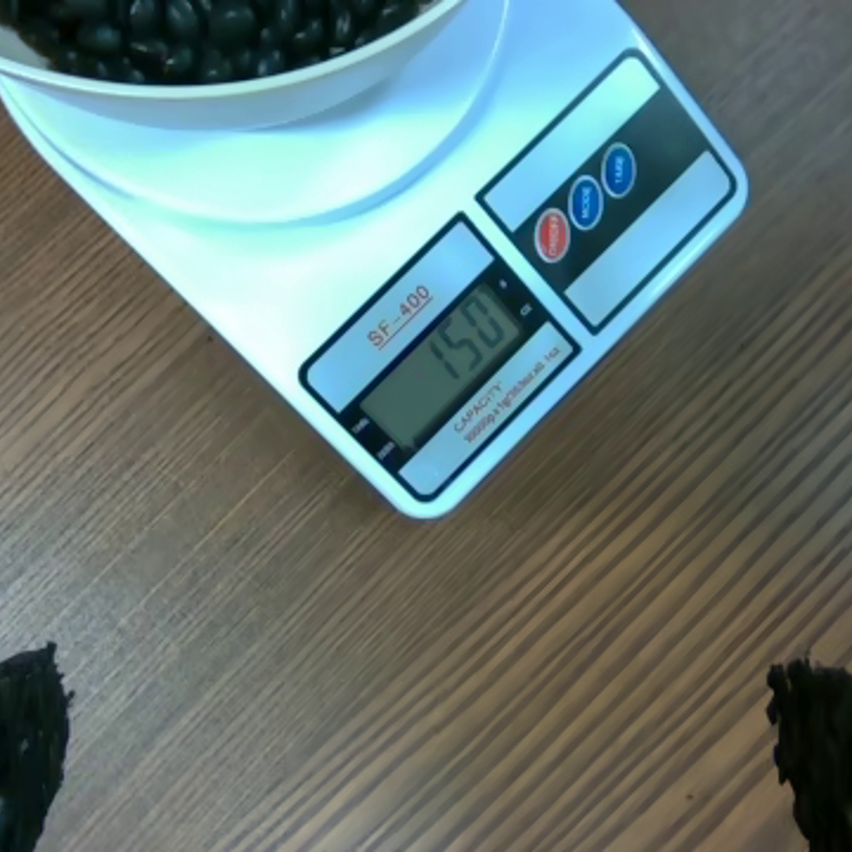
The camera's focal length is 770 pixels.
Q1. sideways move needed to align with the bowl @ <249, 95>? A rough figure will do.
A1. Left: 33 mm

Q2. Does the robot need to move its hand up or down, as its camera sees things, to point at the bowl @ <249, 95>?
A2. Up

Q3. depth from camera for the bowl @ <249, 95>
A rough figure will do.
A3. Roughly 137 mm

